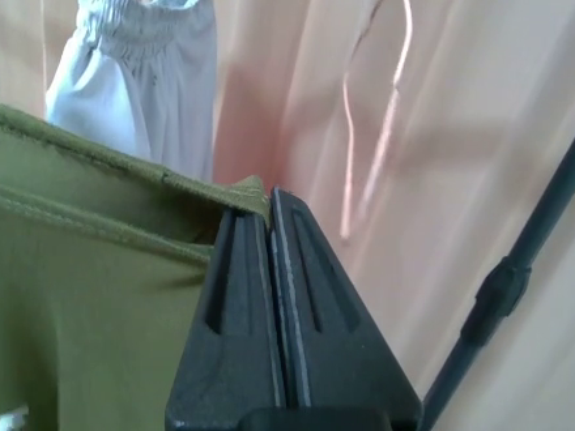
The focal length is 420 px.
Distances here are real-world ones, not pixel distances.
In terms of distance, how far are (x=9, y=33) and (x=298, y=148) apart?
61.5cm

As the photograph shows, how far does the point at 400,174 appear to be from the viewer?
28.30 inches

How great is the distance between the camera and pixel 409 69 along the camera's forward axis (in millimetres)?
654

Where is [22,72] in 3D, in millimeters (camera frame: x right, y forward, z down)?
(-542, 807, -296)

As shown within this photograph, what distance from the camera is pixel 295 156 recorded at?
75.4 centimetres

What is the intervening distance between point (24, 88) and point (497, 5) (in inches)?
33.77

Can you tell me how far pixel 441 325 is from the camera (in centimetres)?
81.1

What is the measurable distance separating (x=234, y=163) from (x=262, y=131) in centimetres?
8.4

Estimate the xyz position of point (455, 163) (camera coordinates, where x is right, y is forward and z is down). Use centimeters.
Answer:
(25.9, 69.2, -8.0)

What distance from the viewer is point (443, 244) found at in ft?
2.46

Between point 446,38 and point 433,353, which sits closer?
point 446,38

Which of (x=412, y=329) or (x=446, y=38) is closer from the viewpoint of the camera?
(x=446, y=38)

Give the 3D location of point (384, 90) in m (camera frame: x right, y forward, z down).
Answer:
(0.149, 0.675, -0.192)

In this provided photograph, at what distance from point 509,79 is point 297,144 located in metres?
0.32

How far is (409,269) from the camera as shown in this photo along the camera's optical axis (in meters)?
0.78

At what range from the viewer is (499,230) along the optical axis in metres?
0.72

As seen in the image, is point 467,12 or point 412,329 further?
point 412,329

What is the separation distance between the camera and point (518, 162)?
26.34 inches

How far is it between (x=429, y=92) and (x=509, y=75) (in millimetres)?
103

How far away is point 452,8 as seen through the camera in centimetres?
61.0

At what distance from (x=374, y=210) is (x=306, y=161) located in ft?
0.48
